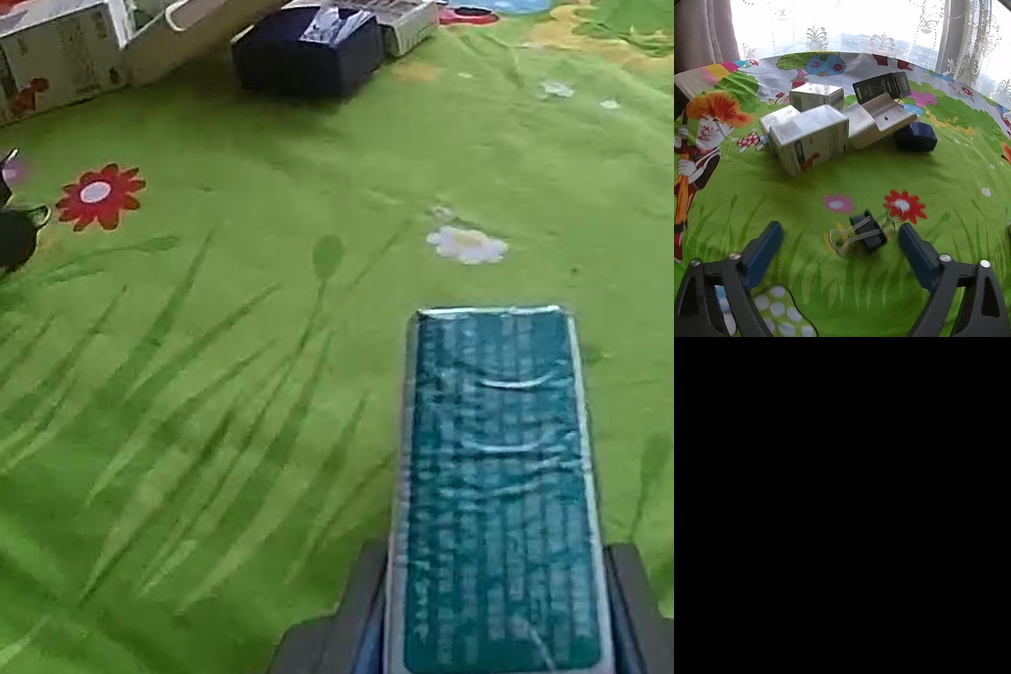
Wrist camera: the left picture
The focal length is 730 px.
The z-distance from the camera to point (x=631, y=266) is 0.17 m.
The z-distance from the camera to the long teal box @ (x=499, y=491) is 0.10 m.
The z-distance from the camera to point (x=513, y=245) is 0.19 m.
